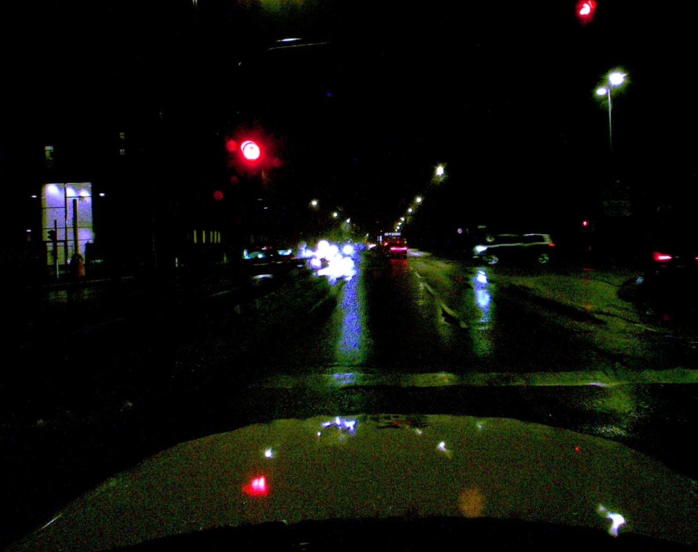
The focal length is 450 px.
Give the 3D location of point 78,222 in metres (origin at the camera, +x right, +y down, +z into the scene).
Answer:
(-16.93, -3.44, 29.97)

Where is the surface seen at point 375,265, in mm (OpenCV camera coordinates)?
(2663, -995, 42420)

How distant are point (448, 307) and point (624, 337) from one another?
4.32 m

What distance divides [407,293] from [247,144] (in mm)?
6915

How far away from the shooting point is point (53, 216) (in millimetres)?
29309

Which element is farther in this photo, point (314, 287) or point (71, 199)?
point (71, 199)

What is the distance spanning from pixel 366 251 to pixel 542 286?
2839cm

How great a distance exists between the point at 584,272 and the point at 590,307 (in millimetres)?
10012

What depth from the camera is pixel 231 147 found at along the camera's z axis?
28.9ft

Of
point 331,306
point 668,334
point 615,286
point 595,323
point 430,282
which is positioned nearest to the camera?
point 668,334

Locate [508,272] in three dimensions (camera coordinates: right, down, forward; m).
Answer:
(7.64, -0.18, 20.86)

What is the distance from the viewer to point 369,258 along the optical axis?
42380 mm

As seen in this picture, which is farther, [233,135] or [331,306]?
[331,306]

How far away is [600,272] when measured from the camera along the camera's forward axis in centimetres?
1908

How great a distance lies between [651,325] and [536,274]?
37.6 feet

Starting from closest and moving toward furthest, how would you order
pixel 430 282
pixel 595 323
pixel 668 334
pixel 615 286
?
pixel 668 334, pixel 595 323, pixel 615 286, pixel 430 282

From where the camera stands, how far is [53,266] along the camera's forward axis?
28.7 m

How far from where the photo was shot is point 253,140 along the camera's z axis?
8889 millimetres

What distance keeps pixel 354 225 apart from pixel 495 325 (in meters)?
34.5

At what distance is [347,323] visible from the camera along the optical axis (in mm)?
9127

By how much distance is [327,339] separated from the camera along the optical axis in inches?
308

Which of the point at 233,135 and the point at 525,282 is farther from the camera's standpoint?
the point at 525,282

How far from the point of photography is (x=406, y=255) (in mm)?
43931
